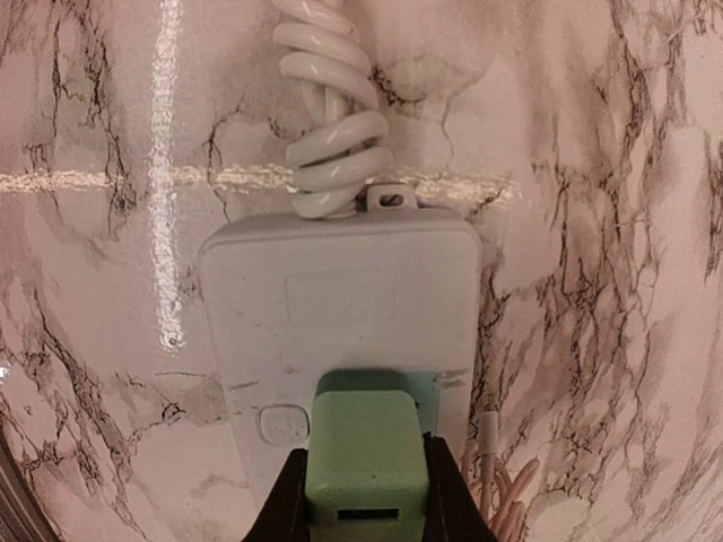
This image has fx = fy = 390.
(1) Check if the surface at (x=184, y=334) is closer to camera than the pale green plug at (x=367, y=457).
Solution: nope
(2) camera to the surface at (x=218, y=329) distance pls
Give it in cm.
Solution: 10.5 cm
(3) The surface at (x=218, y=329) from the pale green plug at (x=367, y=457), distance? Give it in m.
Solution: 0.056 m
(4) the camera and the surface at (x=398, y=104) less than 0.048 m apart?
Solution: nope
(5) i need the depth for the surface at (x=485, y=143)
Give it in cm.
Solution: 12.3 cm
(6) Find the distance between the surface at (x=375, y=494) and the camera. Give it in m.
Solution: 0.068 m
